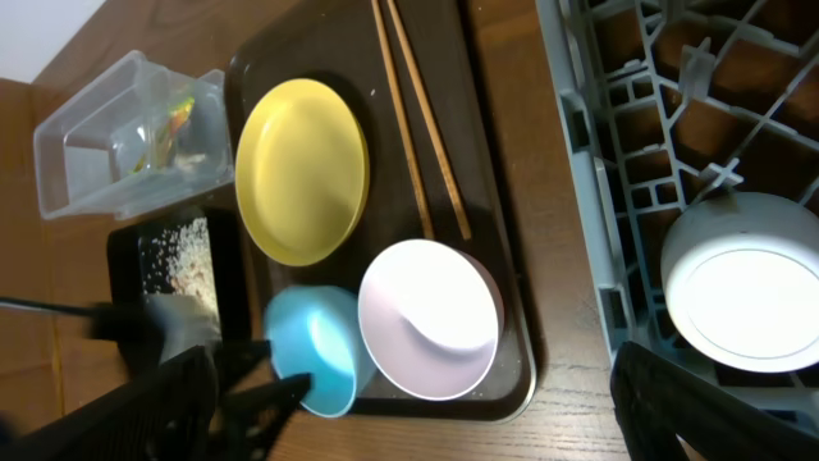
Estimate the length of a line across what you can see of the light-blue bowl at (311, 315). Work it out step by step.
Physical size ≈ 12.1 cm
Edge pixels: (302, 287), (337, 415)
Size in pixels = √((337 − 302)² + (415 − 287)²) = 133 px
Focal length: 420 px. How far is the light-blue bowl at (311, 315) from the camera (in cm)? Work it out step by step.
Distance from the camera = focal length × physical size / size in pixels = 420 × 12.1 / 133 = 38.2 cm
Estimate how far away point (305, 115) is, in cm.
42.5
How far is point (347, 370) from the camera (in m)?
0.392
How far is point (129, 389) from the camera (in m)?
0.072
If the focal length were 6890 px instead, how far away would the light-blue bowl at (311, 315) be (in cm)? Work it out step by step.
Distance from the camera = focal length × physical size / size in pixels = 6890 × 12.1 / 133 = 626.8 cm
